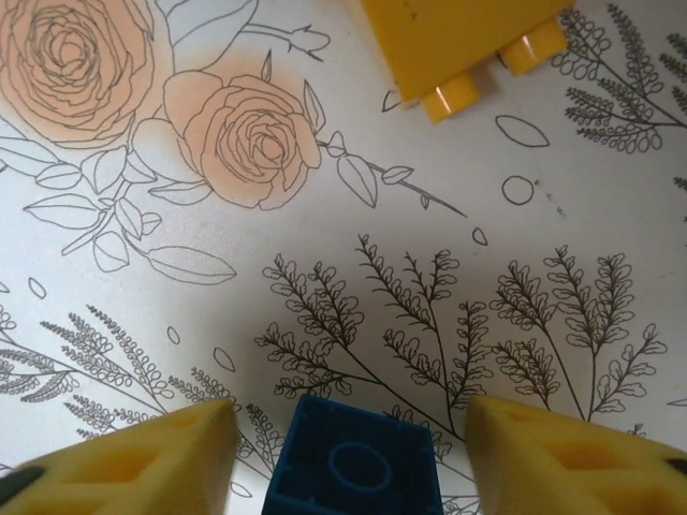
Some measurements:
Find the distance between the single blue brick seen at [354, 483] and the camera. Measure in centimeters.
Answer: Estimated at 8.7 centimeters.
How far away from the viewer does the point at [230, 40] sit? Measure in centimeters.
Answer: Close to 8.2 centimeters.
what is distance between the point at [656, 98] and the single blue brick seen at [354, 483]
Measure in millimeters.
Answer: About 96 millimeters.
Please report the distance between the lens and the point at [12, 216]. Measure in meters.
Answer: The camera is 0.095 meters from the point at [12, 216].
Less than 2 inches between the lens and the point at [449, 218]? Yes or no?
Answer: No.
